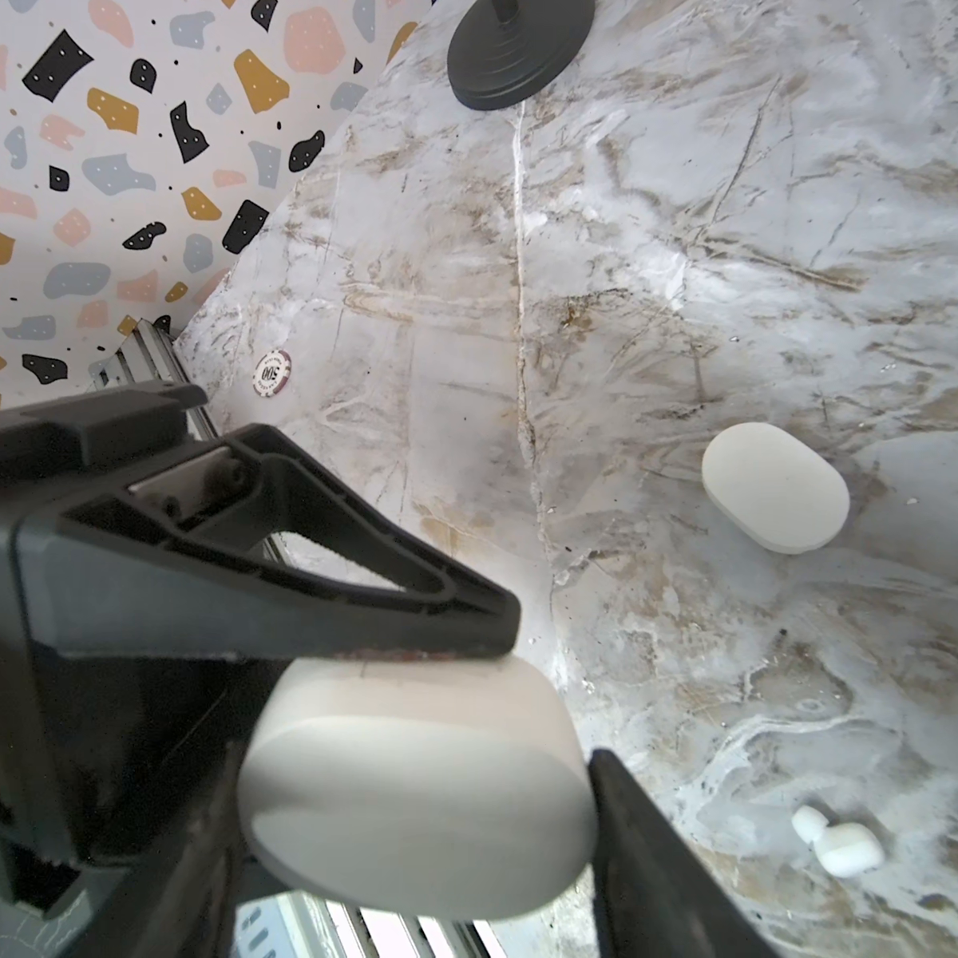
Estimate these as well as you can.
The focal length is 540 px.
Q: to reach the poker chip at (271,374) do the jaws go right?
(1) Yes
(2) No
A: (2)
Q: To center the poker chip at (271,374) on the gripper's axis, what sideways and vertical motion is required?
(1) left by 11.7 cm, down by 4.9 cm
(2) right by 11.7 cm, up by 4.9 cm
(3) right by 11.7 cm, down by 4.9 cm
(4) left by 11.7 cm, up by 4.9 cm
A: (1)
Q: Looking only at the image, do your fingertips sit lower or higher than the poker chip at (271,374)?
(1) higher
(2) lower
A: (2)
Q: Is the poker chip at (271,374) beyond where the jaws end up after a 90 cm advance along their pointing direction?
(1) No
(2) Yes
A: (1)
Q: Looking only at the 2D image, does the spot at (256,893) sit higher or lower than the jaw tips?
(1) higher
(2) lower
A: (2)
